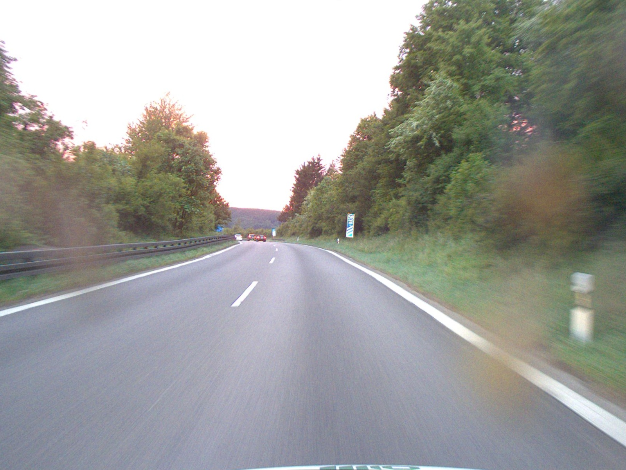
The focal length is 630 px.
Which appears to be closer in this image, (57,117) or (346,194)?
(57,117)

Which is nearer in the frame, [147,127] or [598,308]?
[598,308]

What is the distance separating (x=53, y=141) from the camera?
34825 mm

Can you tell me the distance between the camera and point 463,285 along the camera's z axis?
15.2 meters

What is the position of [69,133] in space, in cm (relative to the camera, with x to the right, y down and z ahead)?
(-1460, -581, 3838)

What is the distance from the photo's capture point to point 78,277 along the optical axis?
1720 centimetres

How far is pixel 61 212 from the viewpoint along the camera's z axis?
83.1ft

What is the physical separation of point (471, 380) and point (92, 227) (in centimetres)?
2761

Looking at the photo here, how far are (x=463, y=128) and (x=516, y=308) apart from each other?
86.8ft

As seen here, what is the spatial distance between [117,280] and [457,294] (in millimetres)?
11206

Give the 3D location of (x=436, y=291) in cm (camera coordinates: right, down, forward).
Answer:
(293, 129, 1485)

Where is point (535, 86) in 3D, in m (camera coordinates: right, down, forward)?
(6.96, -4.41, 19.49)

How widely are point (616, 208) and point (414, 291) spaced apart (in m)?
5.19

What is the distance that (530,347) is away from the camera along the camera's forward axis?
8657 mm

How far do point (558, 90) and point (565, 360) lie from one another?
46.7 feet

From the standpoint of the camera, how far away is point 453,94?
125ft

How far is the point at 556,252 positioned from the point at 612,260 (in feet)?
10.0

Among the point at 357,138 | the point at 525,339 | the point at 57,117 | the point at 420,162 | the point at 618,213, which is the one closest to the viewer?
the point at 525,339

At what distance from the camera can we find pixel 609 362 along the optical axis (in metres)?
6.57

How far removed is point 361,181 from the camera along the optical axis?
65.2 meters

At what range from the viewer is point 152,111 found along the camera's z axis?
75504mm

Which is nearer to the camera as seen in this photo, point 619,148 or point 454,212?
point 619,148

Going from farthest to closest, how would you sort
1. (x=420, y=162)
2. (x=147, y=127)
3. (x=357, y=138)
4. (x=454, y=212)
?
(x=357, y=138) → (x=147, y=127) → (x=420, y=162) → (x=454, y=212)
